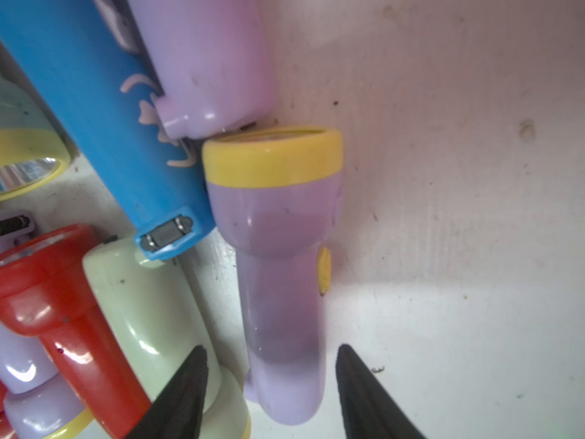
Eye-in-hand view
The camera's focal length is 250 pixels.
Operator: which of the spot at pixel (545,193) and the spot at pixel (554,394) does the camera see from farther away
Robot: The spot at pixel (554,394).
Operator: Depth estimate for the spot at pixel (6,144), please.
Robot: 0.078 meters.
Operator: The spot at pixel (457,52) is how far from the camera?
Robot: 0.090 meters.
Operator: how far away is the spot at pixel (373,178) from the camera in this shot
Robot: 0.106 meters.
Operator: Can you tell how far the spot at pixel (81,386) is from the camera?
Robot: 0.109 meters.
Operator: What's the camera's distance to the spot at pixel (147,386)?
Robot: 0.106 meters.
